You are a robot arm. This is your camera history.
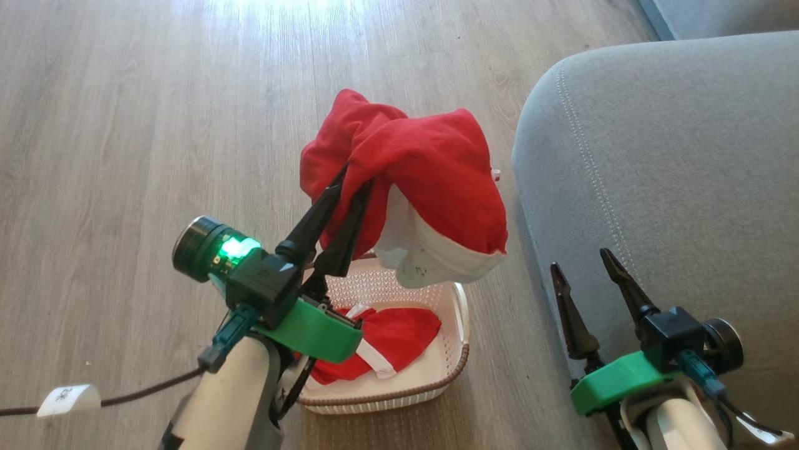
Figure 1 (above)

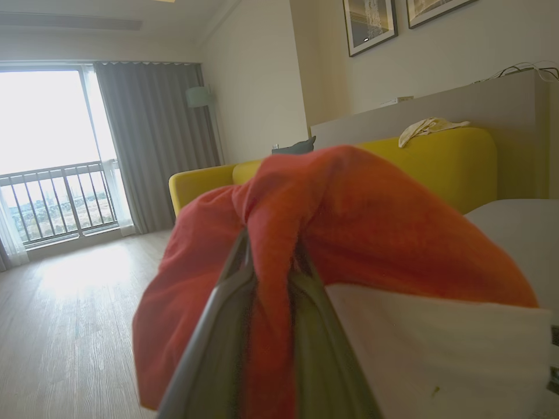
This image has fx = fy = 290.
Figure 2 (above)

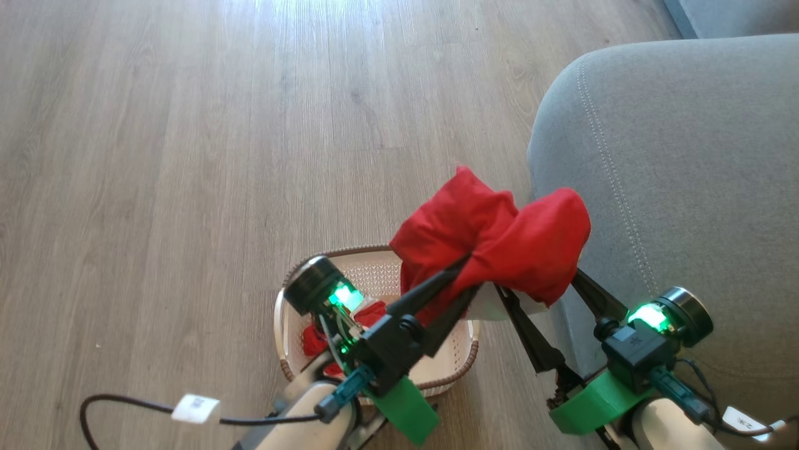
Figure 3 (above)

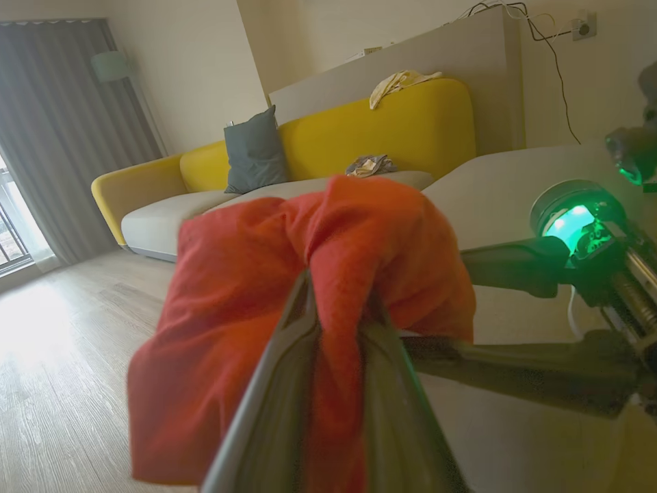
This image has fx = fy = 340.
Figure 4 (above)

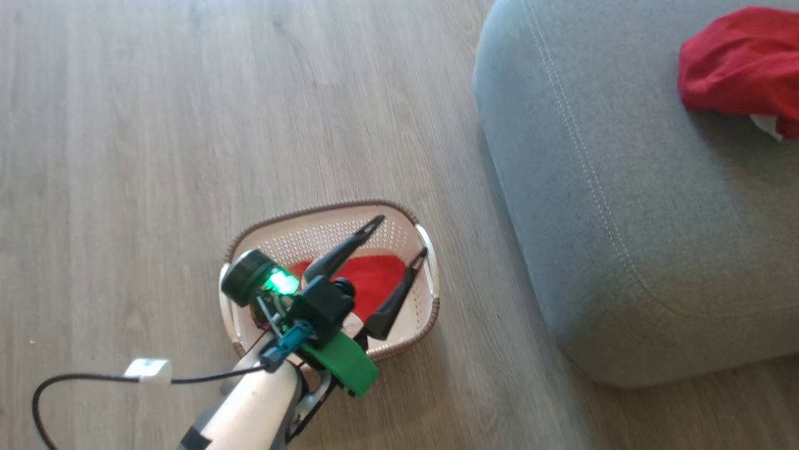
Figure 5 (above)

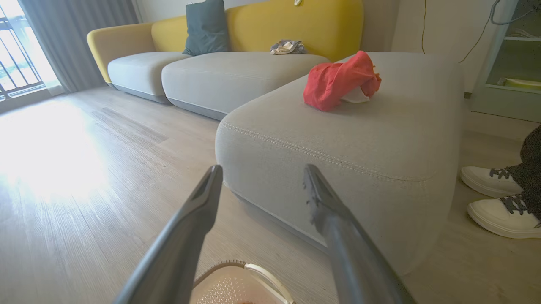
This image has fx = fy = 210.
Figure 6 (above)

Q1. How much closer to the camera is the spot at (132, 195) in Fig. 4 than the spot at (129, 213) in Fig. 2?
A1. 0.71 m

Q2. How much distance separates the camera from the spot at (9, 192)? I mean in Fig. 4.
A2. roughly 2.74 m

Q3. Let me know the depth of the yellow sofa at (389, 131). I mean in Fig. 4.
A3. roughly 1.39 m

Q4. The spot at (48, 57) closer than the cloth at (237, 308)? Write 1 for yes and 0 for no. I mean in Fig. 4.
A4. 0

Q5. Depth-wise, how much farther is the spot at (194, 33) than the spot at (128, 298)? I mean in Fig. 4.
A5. roughly 0.66 m

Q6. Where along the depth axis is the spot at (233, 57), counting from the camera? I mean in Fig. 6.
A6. roughly 1.33 m

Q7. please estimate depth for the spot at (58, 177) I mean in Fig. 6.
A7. roughly 0.99 m

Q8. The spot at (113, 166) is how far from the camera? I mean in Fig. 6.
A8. roughly 1.02 m

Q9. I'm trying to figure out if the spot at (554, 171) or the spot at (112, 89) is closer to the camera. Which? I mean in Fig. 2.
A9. the spot at (554, 171)

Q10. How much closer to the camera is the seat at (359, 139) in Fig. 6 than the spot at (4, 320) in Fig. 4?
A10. 1.64 m

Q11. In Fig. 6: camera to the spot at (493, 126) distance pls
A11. roughly 1.10 m

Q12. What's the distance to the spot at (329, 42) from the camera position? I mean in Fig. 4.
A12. roughly 2.11 m

